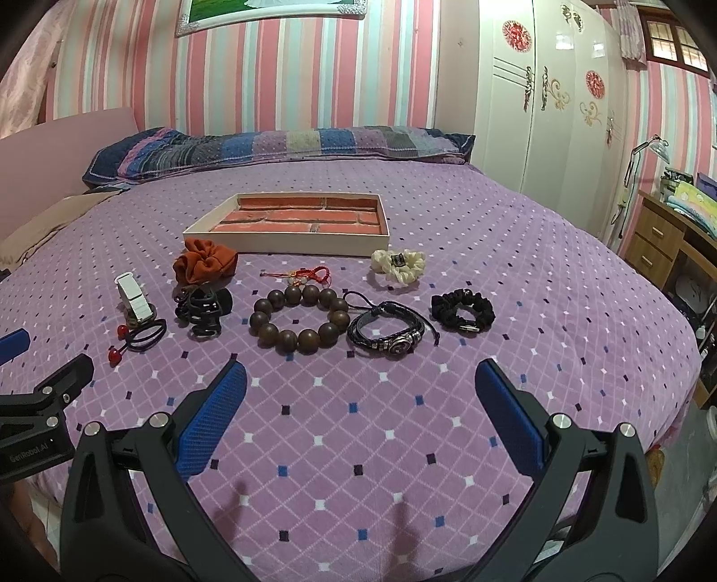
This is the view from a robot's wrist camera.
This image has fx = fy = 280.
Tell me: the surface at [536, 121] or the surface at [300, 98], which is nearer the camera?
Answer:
the surface at [536, 121]
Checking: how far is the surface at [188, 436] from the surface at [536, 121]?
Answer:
187.6 cm
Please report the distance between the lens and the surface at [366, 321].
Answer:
26.9 cm
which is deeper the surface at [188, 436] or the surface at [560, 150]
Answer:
the surface at [560, 150]
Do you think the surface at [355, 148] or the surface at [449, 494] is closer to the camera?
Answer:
the surface at [449, 494]
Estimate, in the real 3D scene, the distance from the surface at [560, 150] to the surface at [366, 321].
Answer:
188.2 cm
